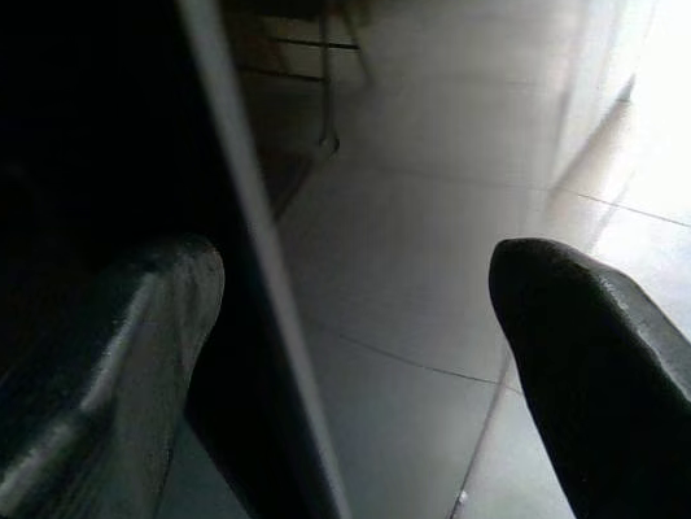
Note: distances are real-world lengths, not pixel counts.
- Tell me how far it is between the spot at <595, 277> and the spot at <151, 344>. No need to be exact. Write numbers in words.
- six centimetres
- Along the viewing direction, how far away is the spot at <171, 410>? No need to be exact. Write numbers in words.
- seven centimetres
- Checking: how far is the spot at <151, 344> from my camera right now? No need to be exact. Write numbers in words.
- seven centimetres
